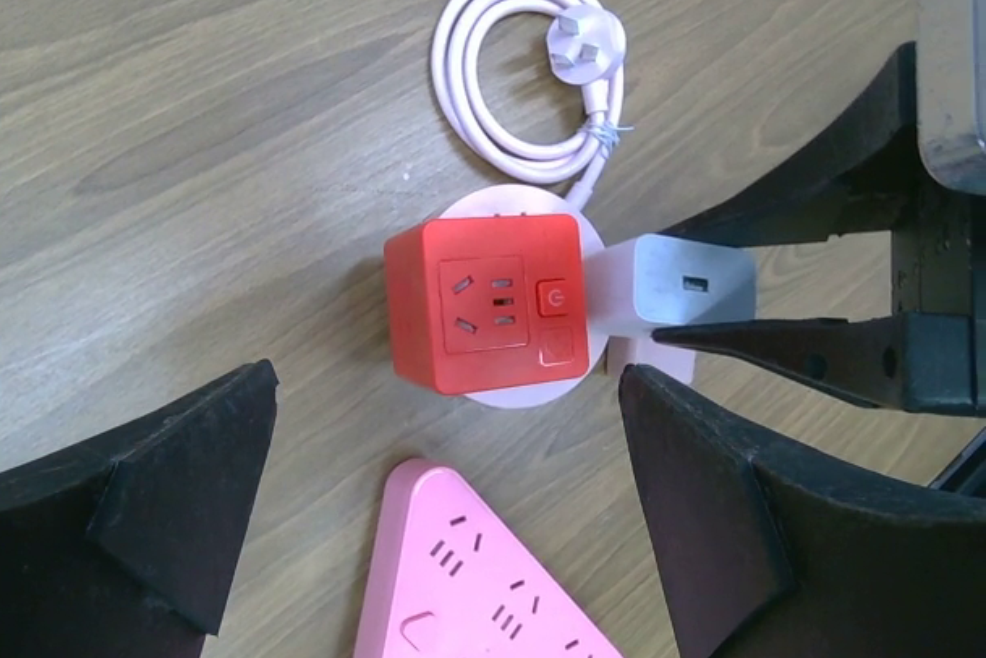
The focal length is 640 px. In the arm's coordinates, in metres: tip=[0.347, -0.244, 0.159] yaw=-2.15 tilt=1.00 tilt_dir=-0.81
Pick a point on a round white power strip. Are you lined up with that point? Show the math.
Round white power strip: pixel (497, 200)
Going straight down, the gripper lands at: (354, 364)
Offset right in the picture ≈ 0.057 m
Offset up in the picture ≈ 0.072 m
Picture right, in the arm's axes = (cos(yaw), sin(yaw)) = (cos(-2.15), sin(-2.15)) = (-0.547, -0.837)
Picture up, in the arm's axes = (-sin(yaw), cos(yaw)) = (0.837, -0.547)
Move = offset right × picture right + offset up × picture up = 0.057 × (-0.547, -0.837) + 0.072 × (0.837, -0.547) = (0.029, -0.087) m
New position = tip + move = (0.347, -0.244) + (0.029, -0.087) = (0.376, -0.331) m
Distance to move = √(0.029² + (-0.087)²) = 0.092 m
Lined up (within 0.02 m)? 0.092 ≥ 0.02, so no
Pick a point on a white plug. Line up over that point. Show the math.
White plug: pixel (585, 36)
Going straight down, the gripper lands at: (354, 364)
Offset right in the picture ≈ 0.101 m
Offset up in the picture ≈ 0.152 m
Picture right, in the arm's axes = (cos(yaw), sin(yaw)) = (cos(-2.15), sin(-2.15)) = (-0.547, -0.837)
Picture up, in the arm's axes = (-sin(yaw), cos(yaw)) = (0.837, -0.547)
Move = offset right × picture right + offset up × picture up = 0.101 × (-0.547, -0.837) + 0.152 × (0.837, -0.547) = (0.072, -0.168) m
New position = tip + move = (0.347, -0.244) + (0.072, -0.168) = (0.419, -0.412) m
Distance to move = √(0.072² + (-0.168)²) = 0.183 m
Lined up before moving (within 0.02 m)? 0.183 ≥ 0.02, so no
